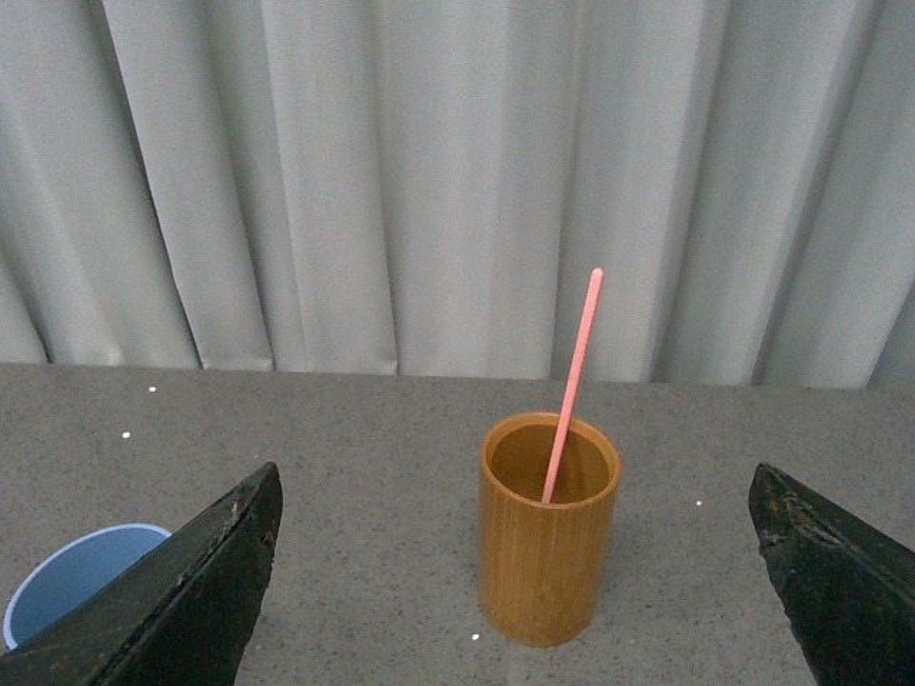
(1) Should someone behind the camera, looking the same way, grab the blue cup at <79, 576> with their right or left hand if they want to reach across their body?
Solution: Right
(2) Is 'go left' good advice for getting the gripper to the blue cup at <79, 576>, judging by the camera view?
Solution: Yes
